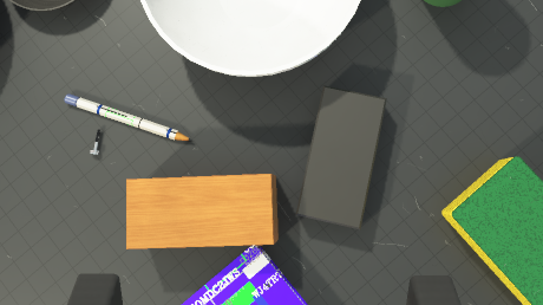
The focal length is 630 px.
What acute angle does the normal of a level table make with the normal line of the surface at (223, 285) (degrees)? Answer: 0
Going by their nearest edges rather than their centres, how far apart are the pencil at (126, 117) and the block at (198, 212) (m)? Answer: 0.029
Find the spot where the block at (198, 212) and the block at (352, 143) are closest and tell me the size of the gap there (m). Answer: 0.015
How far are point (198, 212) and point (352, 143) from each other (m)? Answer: 0.119
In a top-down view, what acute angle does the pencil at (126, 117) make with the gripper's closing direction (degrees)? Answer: 19
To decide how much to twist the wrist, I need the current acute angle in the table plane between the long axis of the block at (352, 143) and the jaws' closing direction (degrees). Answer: 78
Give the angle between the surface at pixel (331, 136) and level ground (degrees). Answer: 0
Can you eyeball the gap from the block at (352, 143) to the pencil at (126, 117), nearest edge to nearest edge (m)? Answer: 0.090
